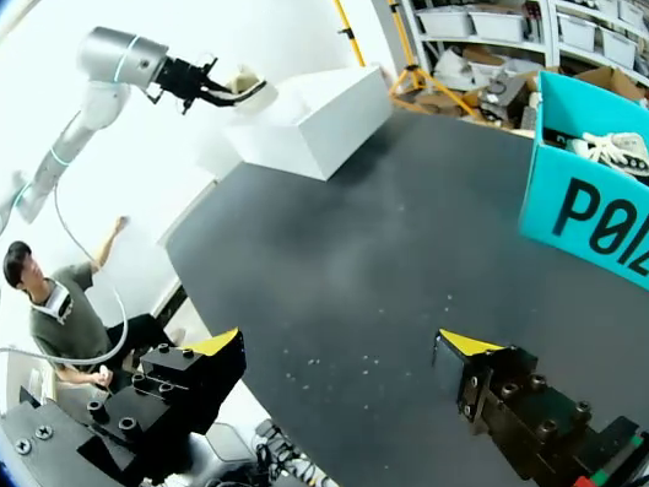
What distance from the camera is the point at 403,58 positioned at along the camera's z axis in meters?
1.81

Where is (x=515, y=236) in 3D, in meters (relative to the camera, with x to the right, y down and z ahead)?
(0.273, -0.011, 0.298)

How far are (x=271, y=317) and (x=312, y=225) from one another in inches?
7.18

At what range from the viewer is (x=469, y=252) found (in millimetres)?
318

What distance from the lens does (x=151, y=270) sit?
1.46 metres

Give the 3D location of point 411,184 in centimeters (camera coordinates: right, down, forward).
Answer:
(15.5, -10.6, 43.8)

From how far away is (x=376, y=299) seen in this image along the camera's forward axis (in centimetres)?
33.8

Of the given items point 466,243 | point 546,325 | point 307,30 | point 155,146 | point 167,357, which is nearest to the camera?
point 167,357

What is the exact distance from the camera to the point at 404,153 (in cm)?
49.5

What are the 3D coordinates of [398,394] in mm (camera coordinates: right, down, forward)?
(82, 174, 253)

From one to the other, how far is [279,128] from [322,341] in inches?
15.75

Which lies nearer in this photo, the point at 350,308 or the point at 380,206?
the point at 350,308

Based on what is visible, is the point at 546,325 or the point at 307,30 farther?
the point at 307,30

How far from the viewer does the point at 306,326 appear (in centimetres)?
35.6

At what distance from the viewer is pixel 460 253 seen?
0.32 m

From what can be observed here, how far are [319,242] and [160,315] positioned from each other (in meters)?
1.71

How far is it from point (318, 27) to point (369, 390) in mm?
2229

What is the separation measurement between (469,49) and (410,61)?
605mm

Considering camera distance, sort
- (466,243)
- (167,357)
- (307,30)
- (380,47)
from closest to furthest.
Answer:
1. (167,357)
2. (466,243)
3. (307,30)
4. (380,47)

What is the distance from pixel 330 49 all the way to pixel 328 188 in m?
1.85

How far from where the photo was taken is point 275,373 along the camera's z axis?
1.078 feet

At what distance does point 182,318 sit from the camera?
1557mm

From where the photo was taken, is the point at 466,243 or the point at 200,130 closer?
the point at 466,243
